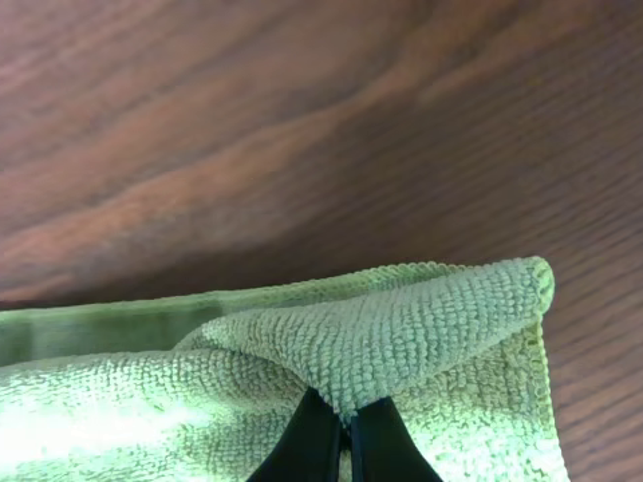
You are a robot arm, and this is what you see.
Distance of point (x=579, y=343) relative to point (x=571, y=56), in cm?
9.3
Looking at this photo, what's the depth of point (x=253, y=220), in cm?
15.1
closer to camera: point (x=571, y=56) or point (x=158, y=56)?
point (x=571, y=56)
